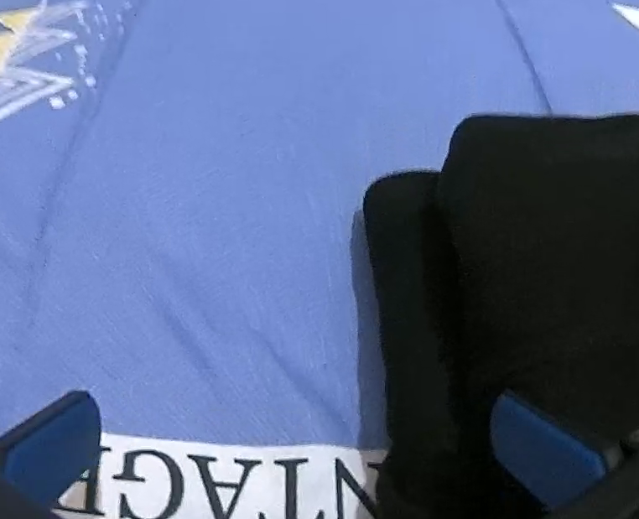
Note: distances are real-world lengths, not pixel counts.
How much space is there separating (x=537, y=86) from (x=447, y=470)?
0.271m

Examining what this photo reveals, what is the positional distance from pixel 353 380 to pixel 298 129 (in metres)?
0.137

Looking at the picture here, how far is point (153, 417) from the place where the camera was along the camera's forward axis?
0.683ft

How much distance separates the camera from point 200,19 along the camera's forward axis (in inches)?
14.12

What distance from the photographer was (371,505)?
19.9cm

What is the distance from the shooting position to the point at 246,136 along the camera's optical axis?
11.78 inches

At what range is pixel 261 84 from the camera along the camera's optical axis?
326 mm

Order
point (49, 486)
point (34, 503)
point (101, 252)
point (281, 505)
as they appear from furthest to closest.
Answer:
1. point (101, 252)
2. point (281, 505)
3. point (49, 486)
4. point (34, 503)

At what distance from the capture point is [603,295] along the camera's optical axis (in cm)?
17.4

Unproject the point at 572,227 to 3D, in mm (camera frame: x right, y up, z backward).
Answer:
(81, 10, -188)

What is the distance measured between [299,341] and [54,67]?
208 mm

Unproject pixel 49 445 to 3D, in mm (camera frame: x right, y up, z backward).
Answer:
(-54, -38, -114)

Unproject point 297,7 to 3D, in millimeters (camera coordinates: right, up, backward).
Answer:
(-14, 162, -379)

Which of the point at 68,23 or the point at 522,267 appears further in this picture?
the point at 68,23

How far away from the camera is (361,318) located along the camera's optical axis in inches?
9.67

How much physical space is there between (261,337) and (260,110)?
0.131 meters

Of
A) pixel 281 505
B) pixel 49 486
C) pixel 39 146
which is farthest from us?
pixel 39 146

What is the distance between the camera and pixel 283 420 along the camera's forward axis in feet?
0.706

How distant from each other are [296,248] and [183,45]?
0.514 feet

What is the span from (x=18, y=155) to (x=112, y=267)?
8.3 cm

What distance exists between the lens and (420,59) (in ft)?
1.182

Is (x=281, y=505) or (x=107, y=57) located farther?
(x=107, y=57)

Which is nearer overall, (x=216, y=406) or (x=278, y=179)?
(x=216, y=406)
